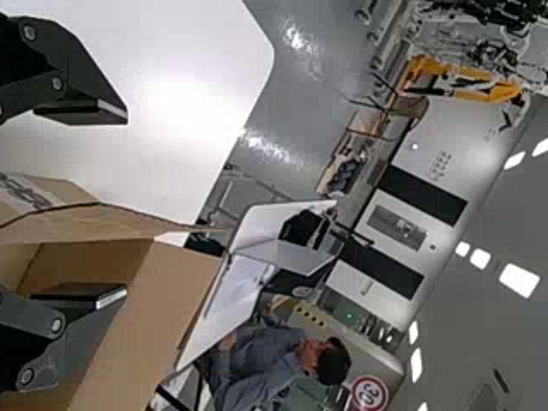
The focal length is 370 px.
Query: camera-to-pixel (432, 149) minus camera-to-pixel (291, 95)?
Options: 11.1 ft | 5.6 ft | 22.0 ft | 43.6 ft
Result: 22.0 ft
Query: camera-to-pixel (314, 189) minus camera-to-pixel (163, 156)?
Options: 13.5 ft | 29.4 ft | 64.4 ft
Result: 13.5 ft
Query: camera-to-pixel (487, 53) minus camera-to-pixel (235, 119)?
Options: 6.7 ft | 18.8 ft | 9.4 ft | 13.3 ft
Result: 9.4 ft
